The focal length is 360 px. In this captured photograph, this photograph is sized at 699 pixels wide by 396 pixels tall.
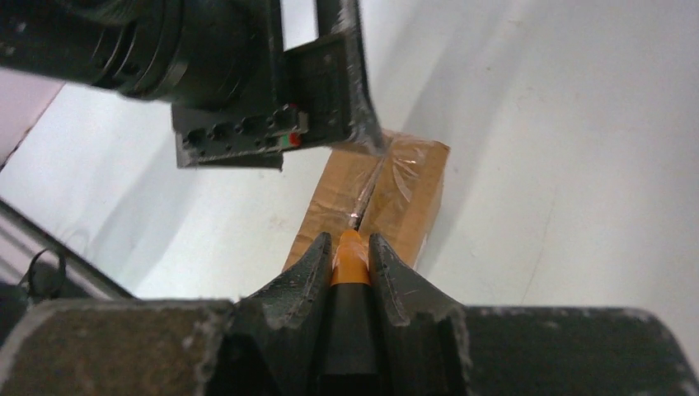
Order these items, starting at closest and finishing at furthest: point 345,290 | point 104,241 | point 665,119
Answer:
point 345,290
point 665,119
point 104,241

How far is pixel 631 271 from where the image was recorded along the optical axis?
1.192 ft

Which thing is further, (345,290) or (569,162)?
(569,162)

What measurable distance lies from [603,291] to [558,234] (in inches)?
2.78

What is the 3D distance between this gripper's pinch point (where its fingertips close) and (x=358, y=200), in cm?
9.3

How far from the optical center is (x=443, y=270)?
389 millimetres

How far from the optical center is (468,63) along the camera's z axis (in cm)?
43.6

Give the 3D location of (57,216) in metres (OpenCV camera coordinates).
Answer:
(-0.394, 0.024, 0.468)

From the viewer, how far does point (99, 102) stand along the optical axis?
497mm

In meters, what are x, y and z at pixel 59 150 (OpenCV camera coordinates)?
(-0.409, -0.067, 0.490)

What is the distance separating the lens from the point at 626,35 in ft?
1.369

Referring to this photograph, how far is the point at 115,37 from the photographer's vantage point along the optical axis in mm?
118

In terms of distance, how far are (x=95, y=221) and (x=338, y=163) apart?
15.33 inches

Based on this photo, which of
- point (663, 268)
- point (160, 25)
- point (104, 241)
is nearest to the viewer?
point (160, 25)

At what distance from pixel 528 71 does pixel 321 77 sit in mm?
355

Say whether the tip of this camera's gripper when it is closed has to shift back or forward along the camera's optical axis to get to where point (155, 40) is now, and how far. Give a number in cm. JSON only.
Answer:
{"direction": "back", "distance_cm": 2.3}

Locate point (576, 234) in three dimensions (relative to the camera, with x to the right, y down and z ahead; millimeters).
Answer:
(241, 39, 378)

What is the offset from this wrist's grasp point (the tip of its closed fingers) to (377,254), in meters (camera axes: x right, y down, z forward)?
(0.009, 0.000, -0.034)

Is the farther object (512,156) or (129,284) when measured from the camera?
(129,284)

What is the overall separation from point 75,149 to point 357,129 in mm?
505

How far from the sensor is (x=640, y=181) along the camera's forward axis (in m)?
0.381

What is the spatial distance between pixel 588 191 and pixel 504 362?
1.416 feet

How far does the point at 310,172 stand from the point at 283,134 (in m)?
0.265

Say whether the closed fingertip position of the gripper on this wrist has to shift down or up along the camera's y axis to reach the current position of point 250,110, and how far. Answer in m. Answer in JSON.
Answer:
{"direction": "up", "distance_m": 0.060}

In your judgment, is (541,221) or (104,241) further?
(104,241)

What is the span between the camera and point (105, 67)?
12.2 centimetres

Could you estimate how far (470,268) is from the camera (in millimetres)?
385
